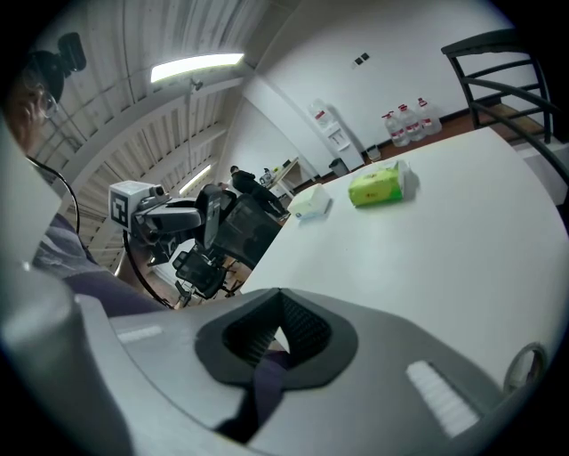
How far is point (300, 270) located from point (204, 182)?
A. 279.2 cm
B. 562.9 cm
B
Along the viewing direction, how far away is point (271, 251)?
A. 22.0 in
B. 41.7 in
A
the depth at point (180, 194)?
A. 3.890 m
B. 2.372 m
A
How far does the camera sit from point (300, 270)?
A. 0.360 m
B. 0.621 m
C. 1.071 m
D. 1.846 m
A
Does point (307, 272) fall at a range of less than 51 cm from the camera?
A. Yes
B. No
A
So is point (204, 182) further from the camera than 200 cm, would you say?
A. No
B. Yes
B
